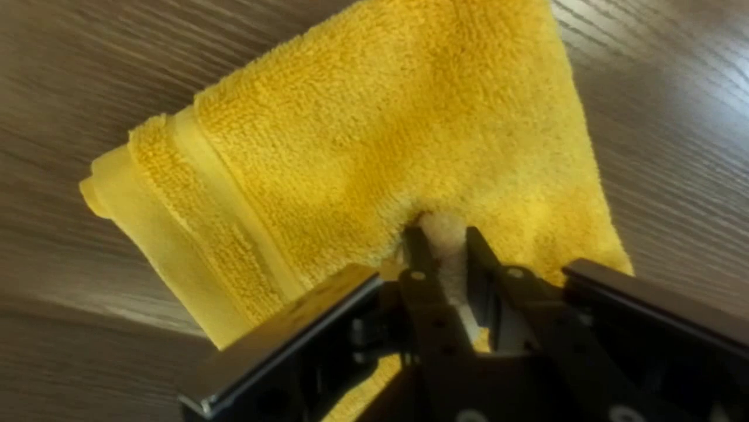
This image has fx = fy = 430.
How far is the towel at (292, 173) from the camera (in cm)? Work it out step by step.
Physical size ≈ 18.7 cm
Endpoints: (93, 211), (584, 119)
Size in pixels = √((584 - 93)² + (211 - 119)²) = 500 px
Distance = focal length · physical size / size in pixels = 430 · 18.7 / 500 = 16.1 cm
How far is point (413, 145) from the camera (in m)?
0.17
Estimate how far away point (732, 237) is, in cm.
22.6
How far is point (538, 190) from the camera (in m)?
0.18
